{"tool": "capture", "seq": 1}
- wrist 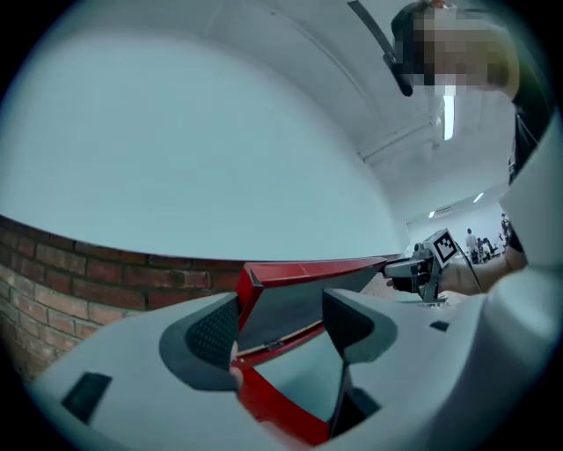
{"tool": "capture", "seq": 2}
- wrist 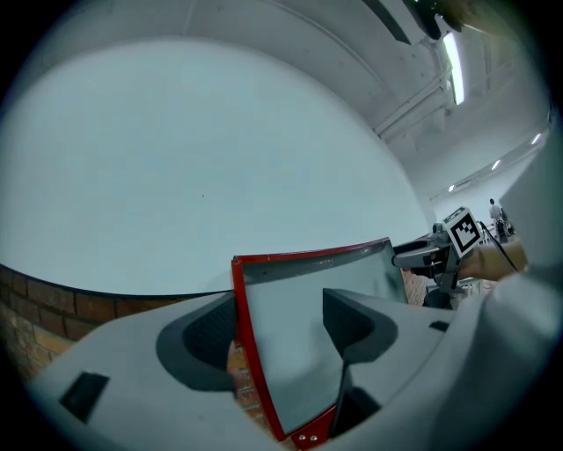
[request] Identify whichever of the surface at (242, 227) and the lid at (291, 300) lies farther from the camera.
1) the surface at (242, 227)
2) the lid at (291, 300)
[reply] 1
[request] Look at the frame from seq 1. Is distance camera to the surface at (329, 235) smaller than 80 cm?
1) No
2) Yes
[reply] 2
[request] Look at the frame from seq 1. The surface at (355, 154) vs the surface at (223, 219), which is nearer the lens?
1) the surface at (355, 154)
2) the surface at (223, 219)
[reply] 2
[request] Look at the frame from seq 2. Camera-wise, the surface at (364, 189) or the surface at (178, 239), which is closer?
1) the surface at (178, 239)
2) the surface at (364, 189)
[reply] 1
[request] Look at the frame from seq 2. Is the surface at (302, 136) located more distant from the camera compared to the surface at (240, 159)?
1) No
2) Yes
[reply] 2
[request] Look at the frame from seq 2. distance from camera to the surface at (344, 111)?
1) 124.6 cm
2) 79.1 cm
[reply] 2
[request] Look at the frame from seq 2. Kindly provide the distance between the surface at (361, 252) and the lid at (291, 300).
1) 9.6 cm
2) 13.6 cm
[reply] 2
